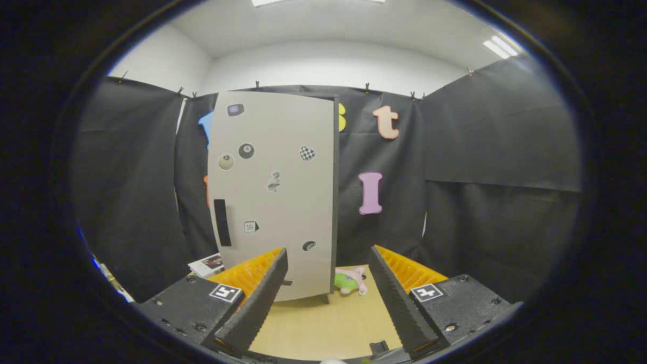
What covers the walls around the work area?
Black cloth hangs around the work area.
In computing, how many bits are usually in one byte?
Eight bits.
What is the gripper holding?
Nothing, it looks empty.
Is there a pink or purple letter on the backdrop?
Yes, a pinkish-purple letter I is on the backdrop.
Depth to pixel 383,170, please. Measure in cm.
109.6 cm.
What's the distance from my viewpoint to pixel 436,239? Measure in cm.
95.5 cm.
